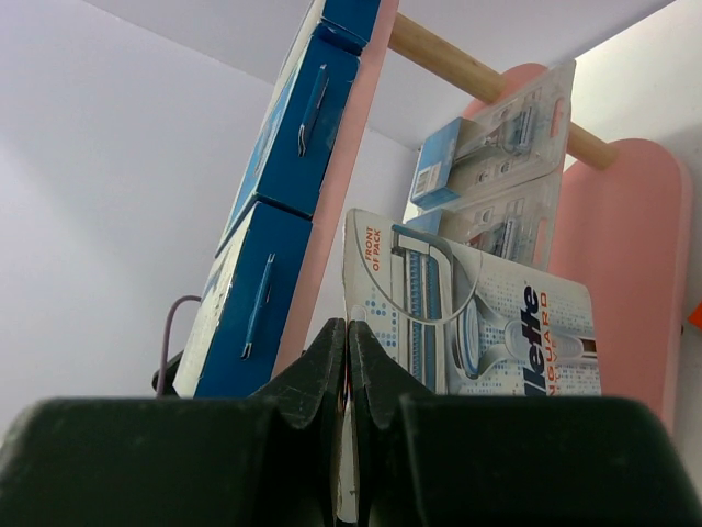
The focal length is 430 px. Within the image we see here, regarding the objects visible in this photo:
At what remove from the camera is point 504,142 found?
1.197 ft

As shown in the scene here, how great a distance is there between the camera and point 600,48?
0.59m

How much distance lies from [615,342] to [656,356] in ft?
0.13

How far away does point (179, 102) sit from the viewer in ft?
2.83

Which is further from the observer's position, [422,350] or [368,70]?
[368,70]

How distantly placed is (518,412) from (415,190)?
45.3 cm

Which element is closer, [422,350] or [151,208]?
[422,350]

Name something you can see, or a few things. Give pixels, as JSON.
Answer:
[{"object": "blister pack", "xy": [494, 329]}]

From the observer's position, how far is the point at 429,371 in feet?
0.52

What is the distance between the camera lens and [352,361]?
103 millimetres

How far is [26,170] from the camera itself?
2.485 feet

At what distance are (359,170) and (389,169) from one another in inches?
3.25

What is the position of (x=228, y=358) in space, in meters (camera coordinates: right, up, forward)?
(-0.058, -0.046, 0.207)

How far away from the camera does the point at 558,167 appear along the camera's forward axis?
0.32 m

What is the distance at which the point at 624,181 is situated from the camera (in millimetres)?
452

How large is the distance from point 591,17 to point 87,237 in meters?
0.89

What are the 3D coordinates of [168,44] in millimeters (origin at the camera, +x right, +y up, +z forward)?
(-362, 436, 857)

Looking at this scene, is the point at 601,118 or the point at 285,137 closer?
the point at 285,137
